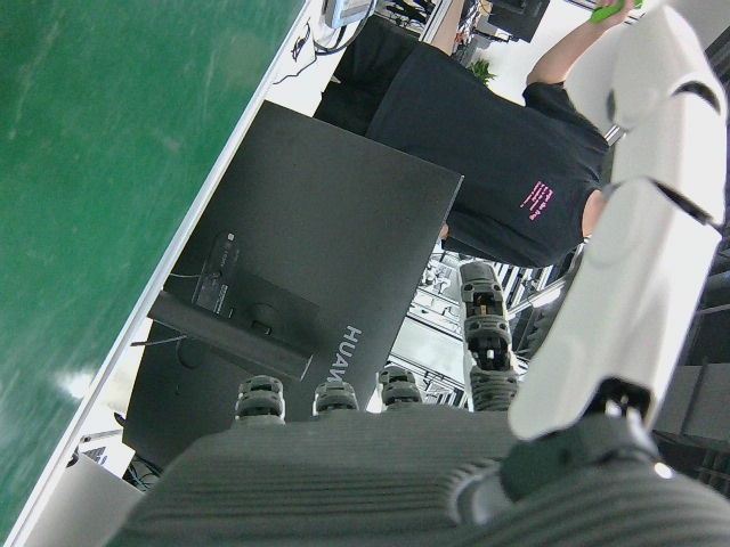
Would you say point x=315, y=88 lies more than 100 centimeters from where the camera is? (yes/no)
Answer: yes
